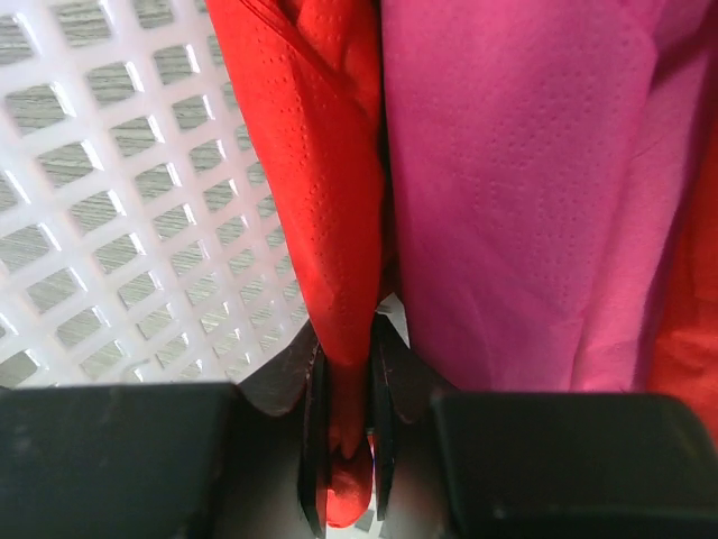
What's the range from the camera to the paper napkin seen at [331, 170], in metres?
0.091m.

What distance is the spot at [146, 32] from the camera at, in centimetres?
8.5cm.

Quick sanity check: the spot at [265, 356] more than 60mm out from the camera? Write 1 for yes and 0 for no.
1

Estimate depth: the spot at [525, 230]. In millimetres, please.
89mm.

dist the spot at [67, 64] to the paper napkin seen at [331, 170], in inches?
2.0in.

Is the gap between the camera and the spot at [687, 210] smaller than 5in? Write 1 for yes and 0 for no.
1

